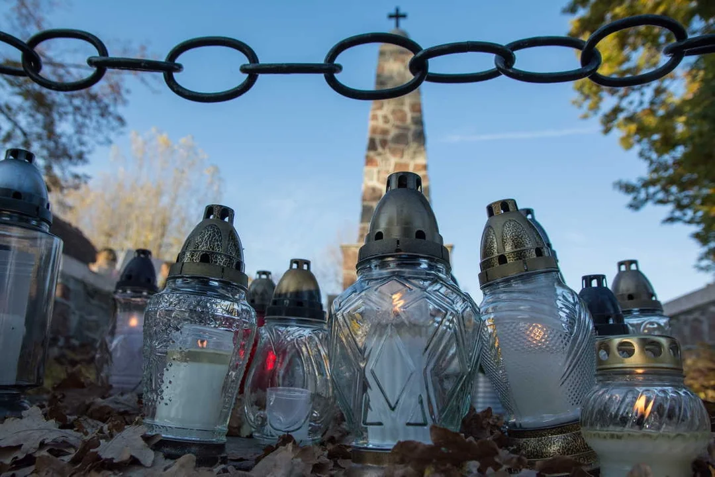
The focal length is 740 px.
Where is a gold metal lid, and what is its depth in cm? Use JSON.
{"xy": [637, 352], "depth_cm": 65.1}
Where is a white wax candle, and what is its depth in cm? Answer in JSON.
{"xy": [193, 389], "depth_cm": 78.1}
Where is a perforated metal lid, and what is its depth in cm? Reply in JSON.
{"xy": [403, 222], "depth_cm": 73.7}
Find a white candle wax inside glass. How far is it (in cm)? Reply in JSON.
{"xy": [398, 379], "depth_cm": 71.2}
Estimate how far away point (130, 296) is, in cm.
132.0
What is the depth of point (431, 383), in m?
0.713
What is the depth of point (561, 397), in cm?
74.8
